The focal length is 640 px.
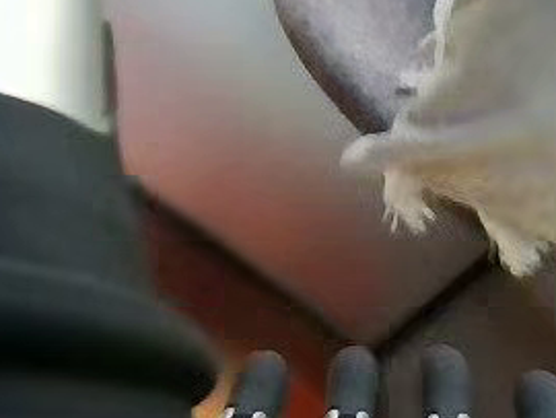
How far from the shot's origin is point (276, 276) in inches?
50.69

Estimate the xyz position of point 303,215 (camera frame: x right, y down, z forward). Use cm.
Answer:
(4.9, 1.1, 123.2)

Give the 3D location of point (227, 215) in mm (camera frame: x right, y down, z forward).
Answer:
(-93, 11, 1232)

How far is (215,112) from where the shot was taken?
1156mm

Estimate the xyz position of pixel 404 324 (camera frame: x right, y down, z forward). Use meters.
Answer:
(0.267, 0.244, 1.327)

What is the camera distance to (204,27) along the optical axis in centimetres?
110.1

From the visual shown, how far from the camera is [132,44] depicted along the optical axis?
3.650 ft

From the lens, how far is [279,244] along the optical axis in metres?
1.257

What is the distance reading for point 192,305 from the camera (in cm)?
116.4

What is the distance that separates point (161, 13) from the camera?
3.584ft

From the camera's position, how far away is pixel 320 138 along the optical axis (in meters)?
1.172

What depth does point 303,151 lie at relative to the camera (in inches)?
46.53
